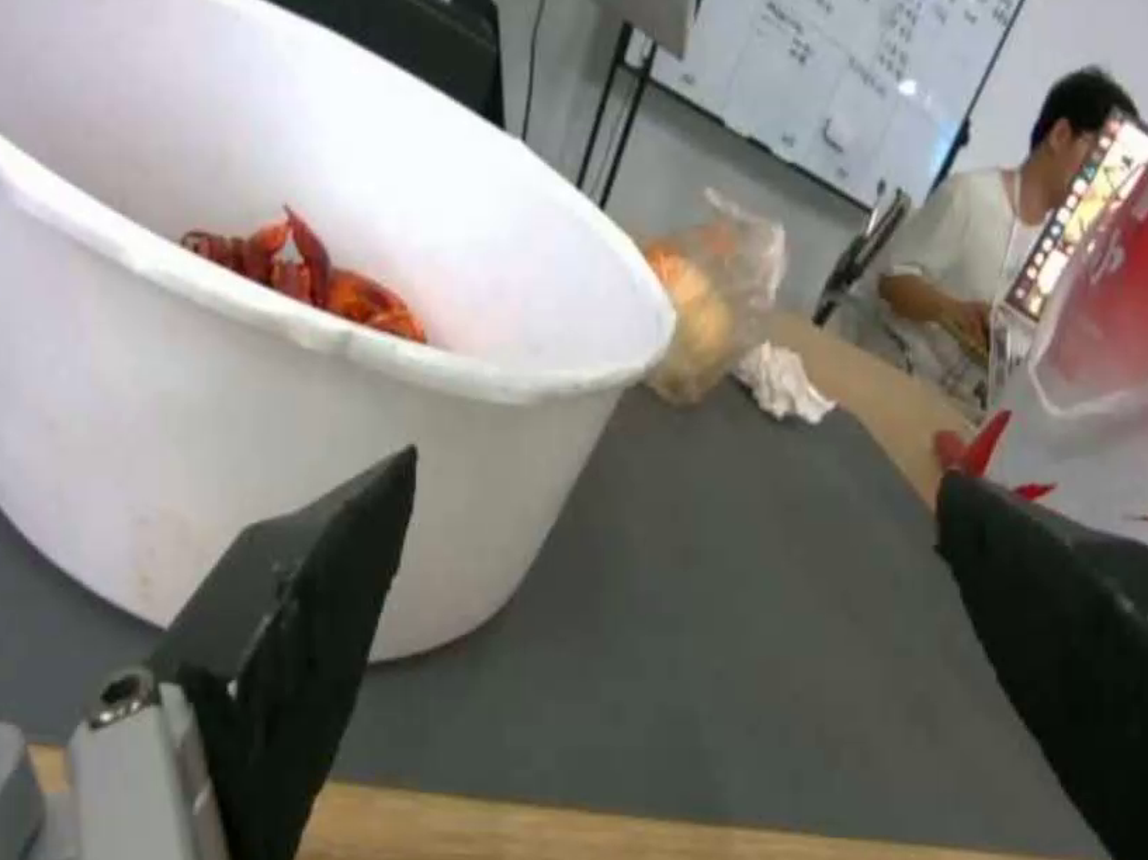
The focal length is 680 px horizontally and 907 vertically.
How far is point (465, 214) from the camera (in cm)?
31.1
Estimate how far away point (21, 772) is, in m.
0.073
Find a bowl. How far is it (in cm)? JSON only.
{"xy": [231, 333], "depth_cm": 13.6}
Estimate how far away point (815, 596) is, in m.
0.372
